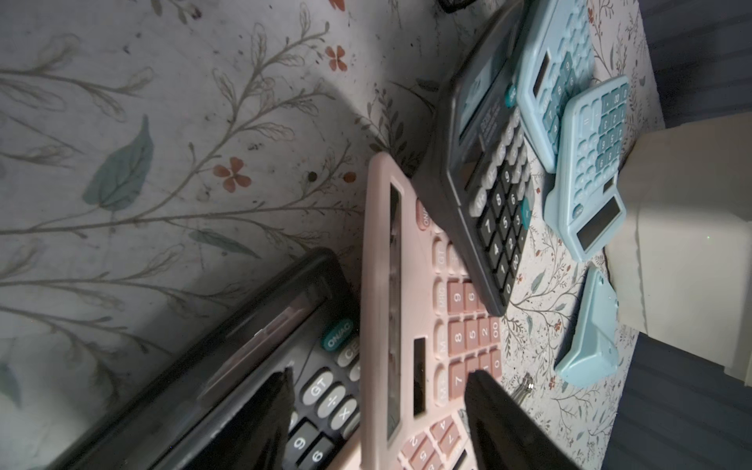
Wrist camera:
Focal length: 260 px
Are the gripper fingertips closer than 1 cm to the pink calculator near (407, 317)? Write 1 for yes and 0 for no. 0
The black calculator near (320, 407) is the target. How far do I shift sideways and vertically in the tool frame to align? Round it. 3 cm to the left / 4 cm down.
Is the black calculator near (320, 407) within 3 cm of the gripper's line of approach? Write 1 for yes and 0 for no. 0
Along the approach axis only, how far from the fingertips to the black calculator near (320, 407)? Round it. 2 cm.
